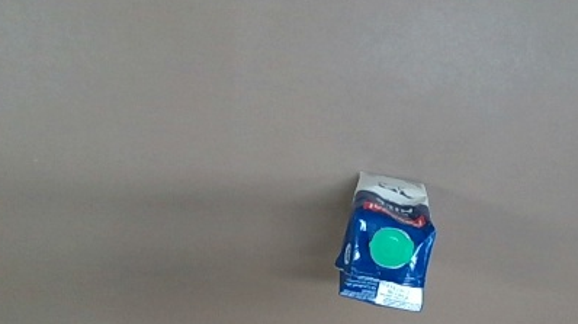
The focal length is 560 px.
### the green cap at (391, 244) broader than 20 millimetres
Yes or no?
yes

